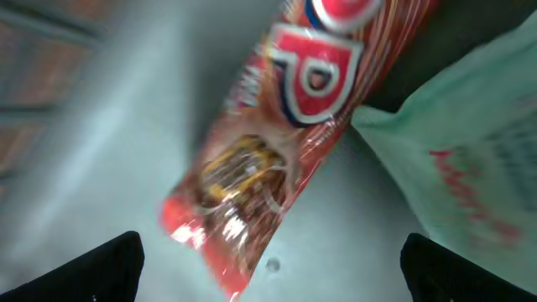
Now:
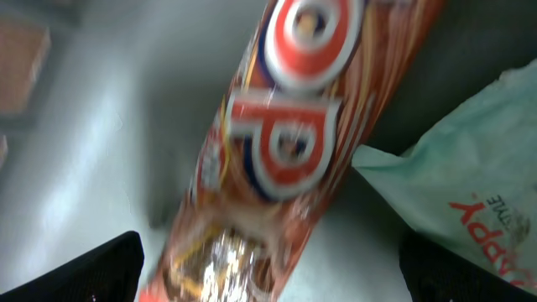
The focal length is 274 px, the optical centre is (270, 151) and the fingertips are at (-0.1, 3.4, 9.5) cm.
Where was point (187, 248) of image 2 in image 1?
[219, 156]
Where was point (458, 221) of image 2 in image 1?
[432, 166]
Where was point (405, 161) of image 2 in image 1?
[394, 118]
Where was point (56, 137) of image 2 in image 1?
[123, 55]
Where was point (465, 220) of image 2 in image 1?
[437, 164]
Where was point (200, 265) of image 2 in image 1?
[229, 170]
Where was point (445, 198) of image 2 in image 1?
[422, 148]
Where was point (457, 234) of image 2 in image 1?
[431, 177]
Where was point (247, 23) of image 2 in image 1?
out of view
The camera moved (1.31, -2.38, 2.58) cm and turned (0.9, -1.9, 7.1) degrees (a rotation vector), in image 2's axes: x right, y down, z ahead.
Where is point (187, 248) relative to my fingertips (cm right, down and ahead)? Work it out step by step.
Same point in image 1: (219, 156)
Lens distortion: small
Corrected for the turn = (219, 156) rotated by (-0.9, 1.9, -7.1) degrees = (230, 166)
Parallax in y = 166 - 248 = -82 px
Pixels from centre = 166 - 151 = 15 px
Depth = (focal length × move down - pixels from centre × move ahead) / parallax = (274 × (-2.38) - 15 × 2.58) / (-82) = (-652.12 - 38.7) / (-82) = -690.82 / (-82) = 8.4 cm
Right of the camera = (x - centre x) × depth / focal length = (187 - 270) × 8.4 / 274 = -2.5 cm
Down from the camera = (y - centre y) × depth / focal length = (248 - 151) × 8.4 / 274 = 3.0 cm
From the fingertips = (right, down, depth) - fingertips = (-2.5, 3.0, 8.4) - (-0.1, 3.4, 9.5) = (-2.4, -0.4, -1.1) cm
Would closing now pinch that exact spot? maybe
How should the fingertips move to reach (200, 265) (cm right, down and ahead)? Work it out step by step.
Same point in image 1: (229, 170)
Lens distortion: small
Corrected for the turn = (229, 170) rotated by (-0.9, 1.9, -7.1) degrees = (241, 179)
Parallax in y = 179 - 265 = -86 px
Pixels from centre = 179 - 151 = 28 px
Depth = (focal length × move down - pixels from centre × move ahead) / parallax = (274 × (-2.38) - 28 × 2.58) / (-86) = (-652.12 - 72.24) / (-86) = -724.36 / (-86) = 8.4 cm
Right of the camera = (x - centre x) × depth / focal length = (200 - 270) × 8.4 / 274 = -2.1 cm
Down from the camera = (y - centre y) × depth / focal length = (265 - 151) × 8.4 / 274 = 3.5 cm
From the fingertips = (right, down, depth) - fingertips = (-2.1, 3.5, 8.4) - (-0.1, 3.4, 9.5) = (-2.0, 0.1, -1.1) cm
Would closing now pinch that exact spot? maybe
